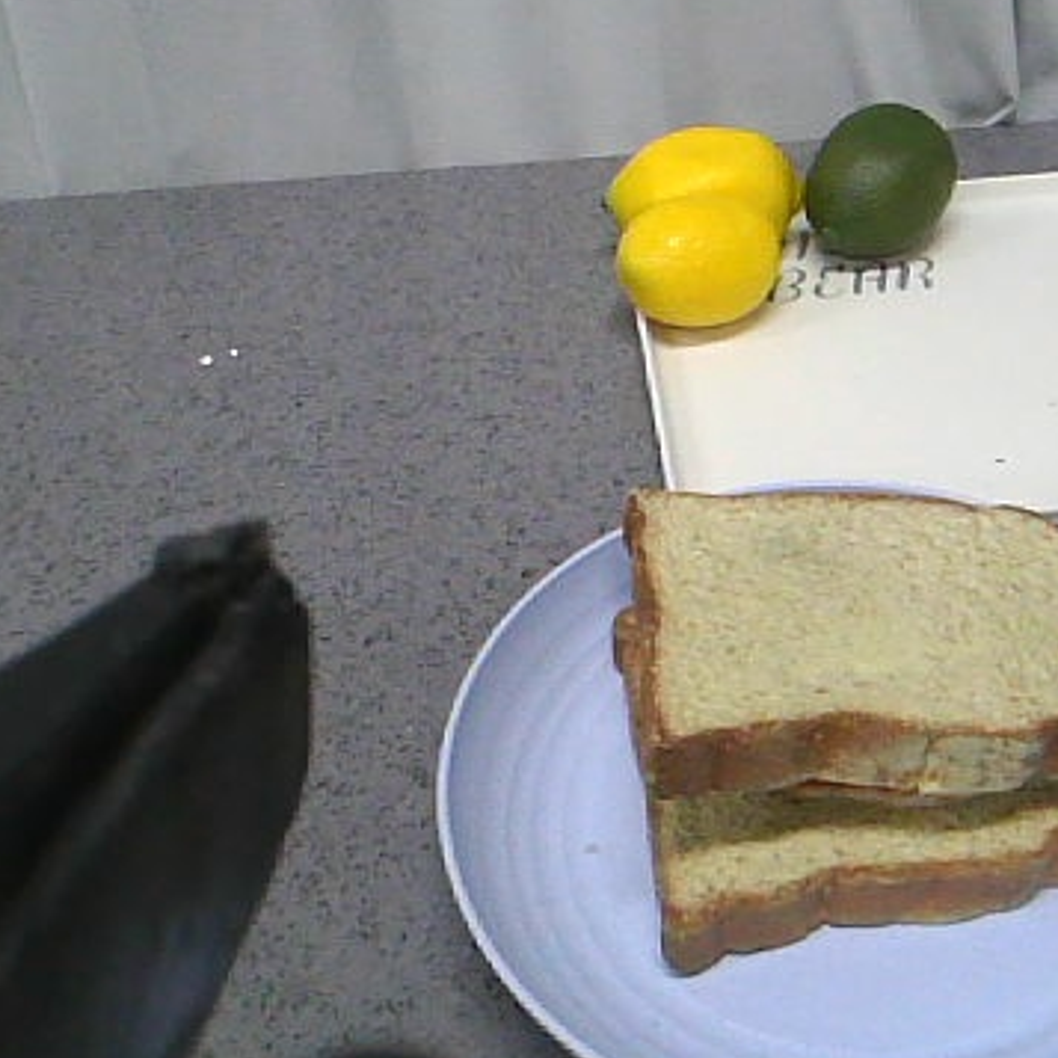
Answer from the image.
<question>Seen through the front of a slide of this image, which side holds the lime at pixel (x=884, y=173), left or right?</question>
<answer>Right.</answer>
<question>Is a small rightward camera yaw a good way to centre the lime?</question>
<answer>Yes.</answer>
